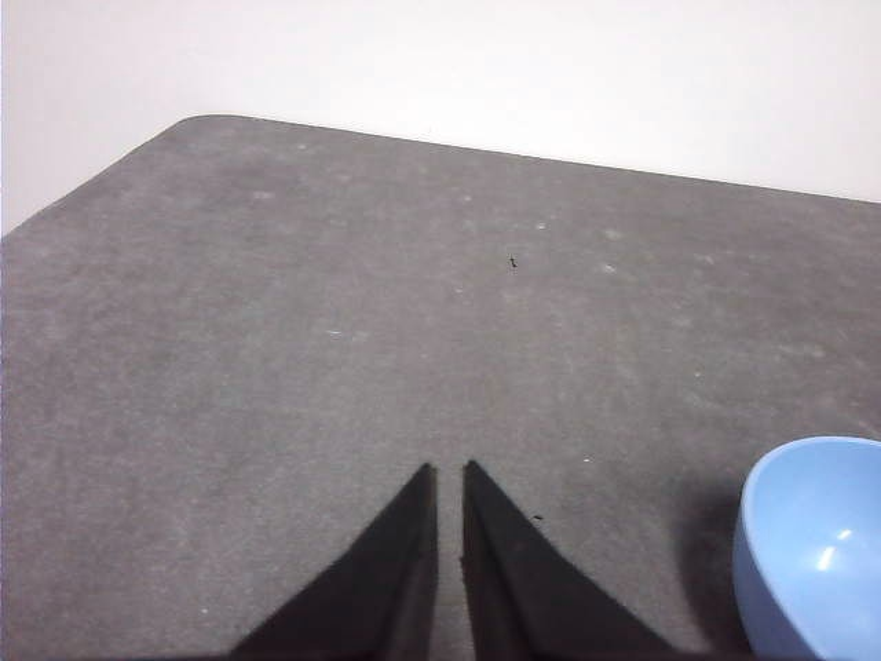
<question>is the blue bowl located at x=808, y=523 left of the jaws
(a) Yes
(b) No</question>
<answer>(b) No</answer>
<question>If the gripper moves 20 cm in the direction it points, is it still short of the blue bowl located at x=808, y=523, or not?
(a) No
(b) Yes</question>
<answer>(a) No</answer>
